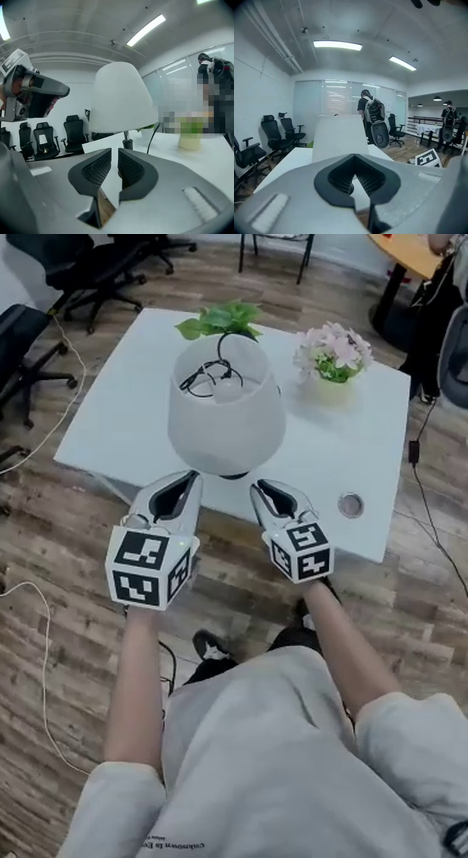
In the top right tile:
Is the spot at pixel [404, 153] further away from the camera than the spot at pixel [309, 94]? Answer in JSON. -> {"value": false}
If I'm looking through this camera, how far away is the spot at pixel [387, 68], in m? Round it. Answer in JSON. -> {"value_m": 2.6}
Camera distance of the spot at pixel [293, 100], in m? Round it. Answer in JSON. -> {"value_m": 2.1}
what is distance of the spot at pixel [361, 108] to the camera
Use m. Round it. Answer in JSON. -> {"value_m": 1.2}
Which of the spot at pixel [403, 93] and the spot at pixel [296, 127] is at the greater distance from the camera? Answer in JSON. -> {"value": "spot at pixel [403, 93]"}
